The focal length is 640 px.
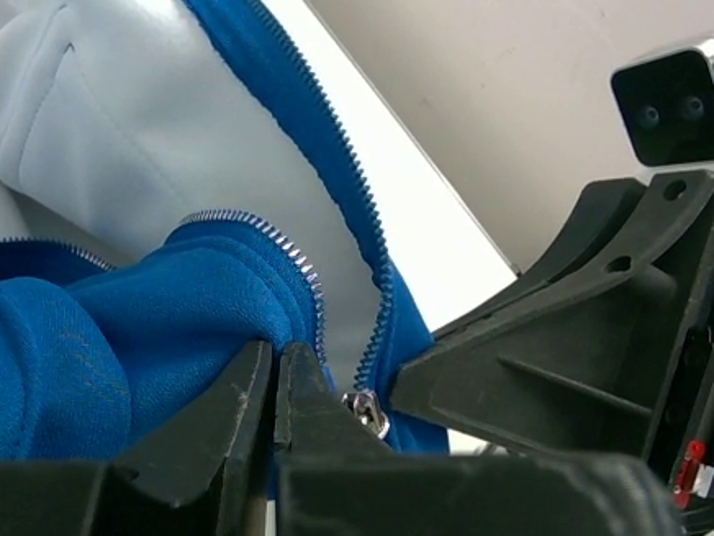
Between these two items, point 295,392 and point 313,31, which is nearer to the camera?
point 295,392

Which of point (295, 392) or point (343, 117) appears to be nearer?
point (295, 392)

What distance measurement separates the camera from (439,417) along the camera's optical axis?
18.2 centimetres

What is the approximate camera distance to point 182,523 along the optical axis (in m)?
0.05

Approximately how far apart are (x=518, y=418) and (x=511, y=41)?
607 mm

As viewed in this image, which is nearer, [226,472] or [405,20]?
[226,472]

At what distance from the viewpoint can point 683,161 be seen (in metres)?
0.25

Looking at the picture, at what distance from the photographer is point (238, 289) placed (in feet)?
0.51

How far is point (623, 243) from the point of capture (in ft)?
0.67

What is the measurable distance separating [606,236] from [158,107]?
153 mm

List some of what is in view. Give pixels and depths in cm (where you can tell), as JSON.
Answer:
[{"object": "silver zipper slider", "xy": [362, 408]}, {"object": "zipper teeth", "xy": [303, 268], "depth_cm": 17.6}]

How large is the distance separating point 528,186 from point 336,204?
1.993 feet

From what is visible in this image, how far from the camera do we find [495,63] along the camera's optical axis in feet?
2.38

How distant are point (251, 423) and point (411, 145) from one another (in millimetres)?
617

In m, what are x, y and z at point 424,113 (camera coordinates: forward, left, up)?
(0.785, -0.080, 0.185)

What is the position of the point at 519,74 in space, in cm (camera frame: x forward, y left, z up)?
(71.8, -17.6, 21.0)

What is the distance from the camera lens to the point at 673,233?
0.650 ft

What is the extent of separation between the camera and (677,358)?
0.19m
